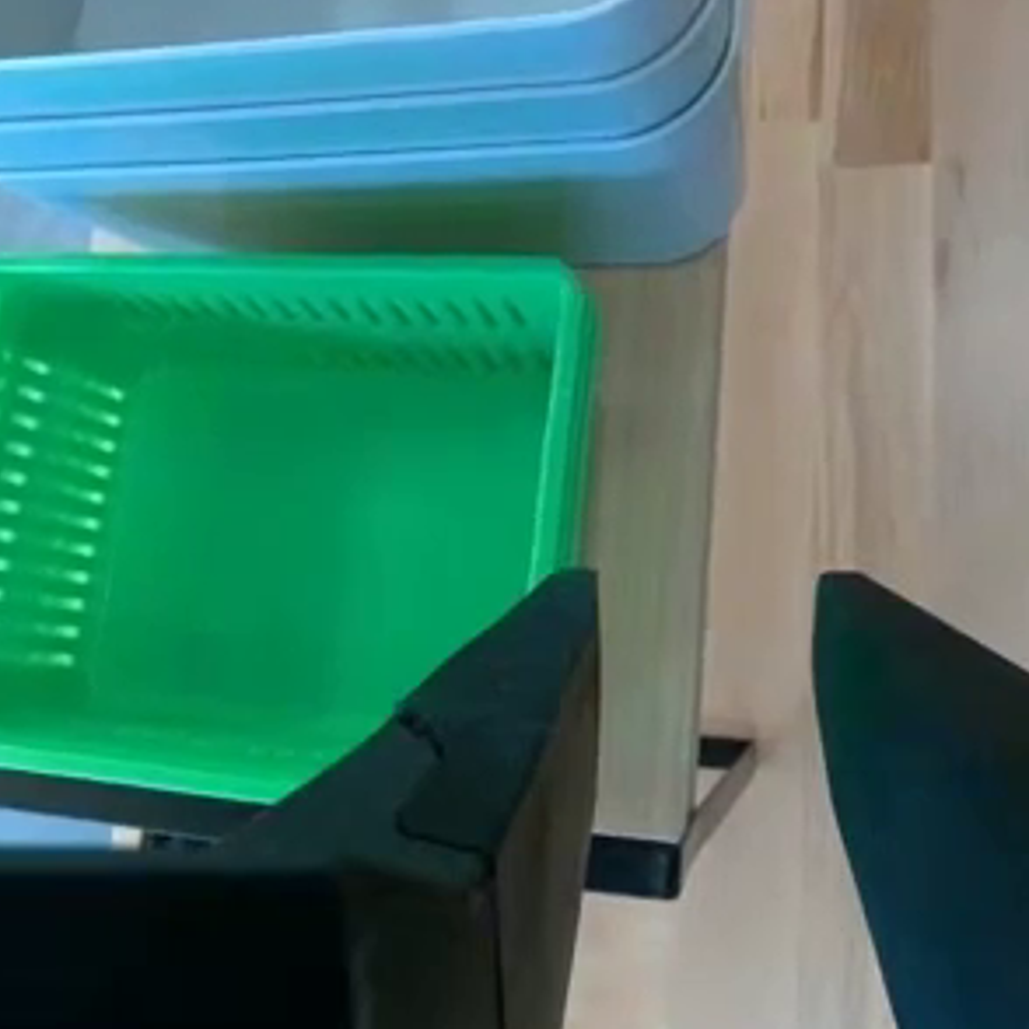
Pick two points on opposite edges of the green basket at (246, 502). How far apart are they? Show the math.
Physical size ~ 11.7 cm
Edges: (208, 793), (250, 259)
Size in the image = sqrt((250 - 208)**2 + (793 - 259)**2) = 536 px
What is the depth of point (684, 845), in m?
0.244
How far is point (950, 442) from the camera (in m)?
0.426
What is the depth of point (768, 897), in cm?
40.0
